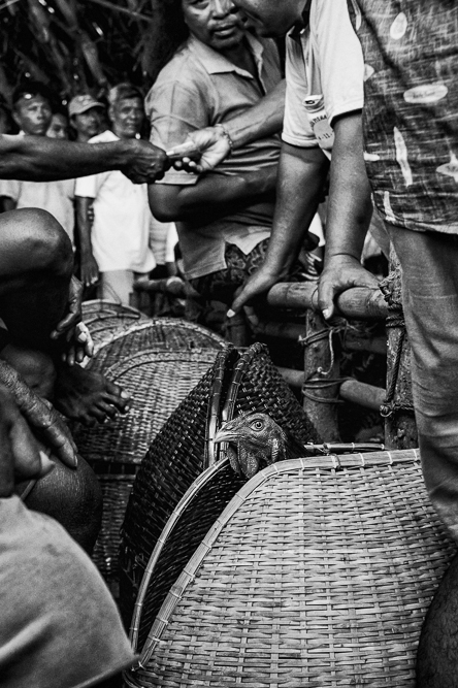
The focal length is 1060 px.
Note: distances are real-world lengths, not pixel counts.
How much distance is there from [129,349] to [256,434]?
1.53 meters

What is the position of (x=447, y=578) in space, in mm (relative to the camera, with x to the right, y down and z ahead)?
(303, 325, 1462)

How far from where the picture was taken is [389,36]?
135 cm

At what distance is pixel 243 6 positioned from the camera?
2.93m

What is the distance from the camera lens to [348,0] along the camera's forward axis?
1.45m

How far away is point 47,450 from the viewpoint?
235 cm

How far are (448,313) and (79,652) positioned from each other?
0.63 meters

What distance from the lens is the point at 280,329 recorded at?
350 centimetres

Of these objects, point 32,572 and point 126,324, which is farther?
point 126,324

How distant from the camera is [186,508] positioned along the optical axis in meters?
1.83

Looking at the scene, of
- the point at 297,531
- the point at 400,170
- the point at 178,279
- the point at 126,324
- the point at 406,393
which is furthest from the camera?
the point at 178,279

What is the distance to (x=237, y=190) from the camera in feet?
11.9

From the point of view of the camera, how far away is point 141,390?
3188mm

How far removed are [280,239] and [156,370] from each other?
59 cm

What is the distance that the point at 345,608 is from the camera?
5.15 feet

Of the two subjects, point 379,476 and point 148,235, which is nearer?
point 379,476

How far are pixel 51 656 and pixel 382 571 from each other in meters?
0.65

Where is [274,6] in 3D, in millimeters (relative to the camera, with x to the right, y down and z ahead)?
(124, -911, 2891)

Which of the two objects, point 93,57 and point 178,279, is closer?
point 178,279

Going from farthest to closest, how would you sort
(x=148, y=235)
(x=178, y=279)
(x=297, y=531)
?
(x=148, y=235), (x=178, y=279), (x=297, y=531)

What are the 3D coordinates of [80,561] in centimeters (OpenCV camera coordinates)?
(-16, 24, 116)

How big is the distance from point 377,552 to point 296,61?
168cm

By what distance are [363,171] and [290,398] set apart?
1.91 feet
